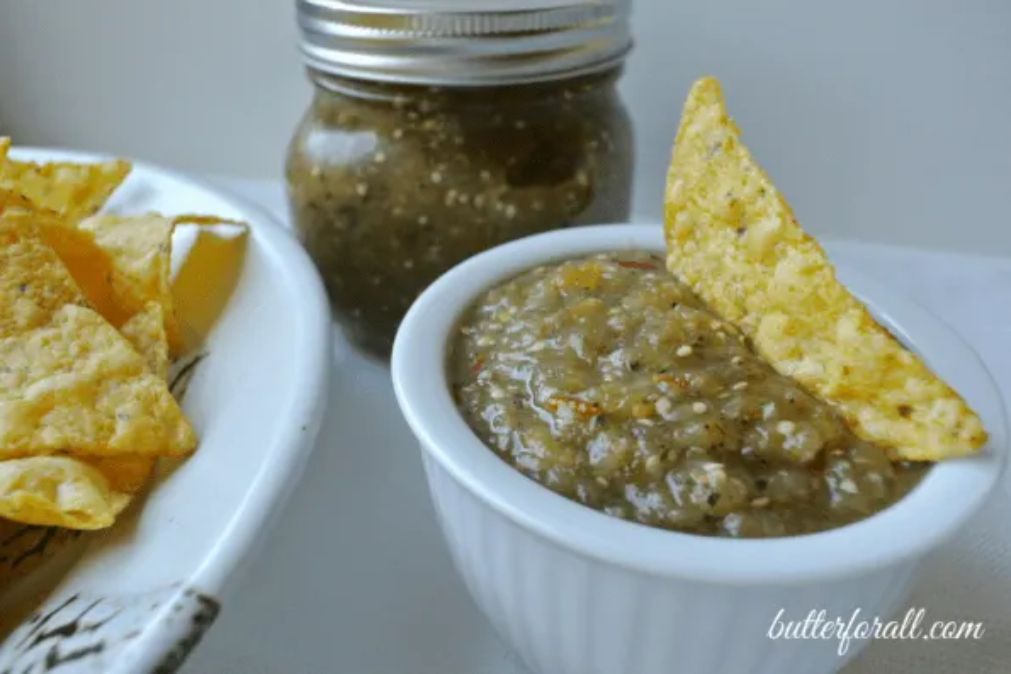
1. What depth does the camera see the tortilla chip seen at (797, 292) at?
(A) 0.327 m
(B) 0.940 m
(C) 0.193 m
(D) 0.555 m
(C) 0.193 m
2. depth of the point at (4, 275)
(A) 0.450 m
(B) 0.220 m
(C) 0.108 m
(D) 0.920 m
(B) 0.220 m
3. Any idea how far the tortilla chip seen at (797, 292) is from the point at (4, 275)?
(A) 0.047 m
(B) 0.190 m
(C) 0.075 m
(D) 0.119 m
(D) 0.119 m
